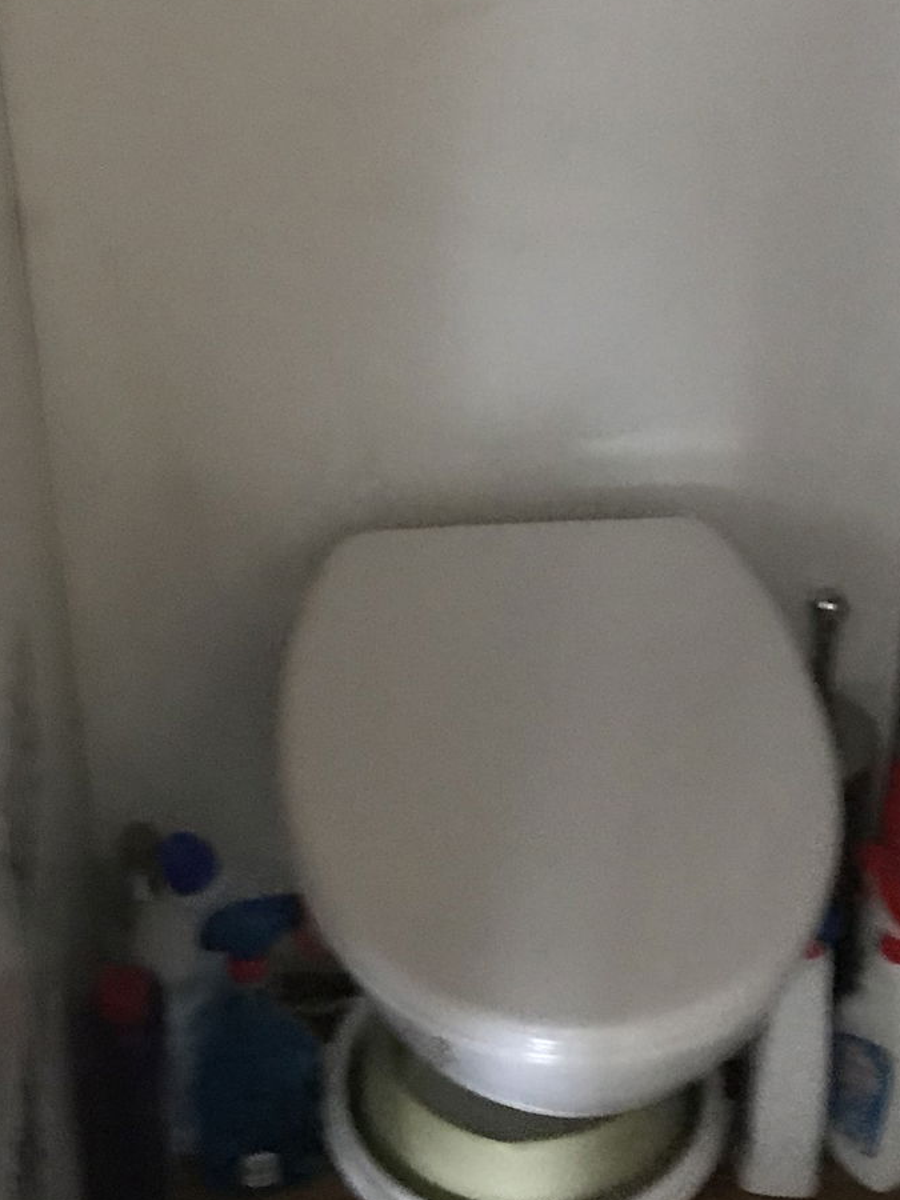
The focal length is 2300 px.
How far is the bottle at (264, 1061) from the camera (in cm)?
170.9
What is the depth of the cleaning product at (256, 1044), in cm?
170.9
